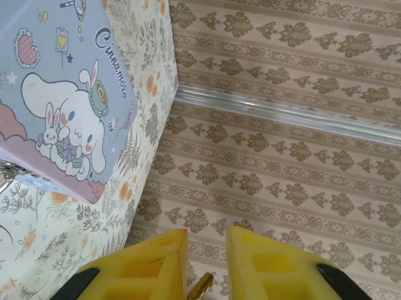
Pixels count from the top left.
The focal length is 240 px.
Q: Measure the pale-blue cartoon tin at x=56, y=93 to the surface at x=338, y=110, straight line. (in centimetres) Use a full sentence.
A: The surface at x=338, y=110 lies at a distance from the pale-blue cartoon tin at x=56, y=93 of about 79.6 centimetres.
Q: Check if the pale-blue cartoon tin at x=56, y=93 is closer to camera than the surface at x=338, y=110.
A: Yes.
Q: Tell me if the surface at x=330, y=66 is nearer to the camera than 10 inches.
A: No.
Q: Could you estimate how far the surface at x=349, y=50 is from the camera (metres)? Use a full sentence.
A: The depth of the surface at x=349, y=50 is 0.564 metres.
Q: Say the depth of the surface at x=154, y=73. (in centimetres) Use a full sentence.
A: The estimated depth of the surface at x=154, y=73 from the camera is 55.3 centimetres.
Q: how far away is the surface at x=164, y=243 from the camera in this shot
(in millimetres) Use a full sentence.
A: From the lens, the surface at x=164, y=243 is about 79 millimetres away.
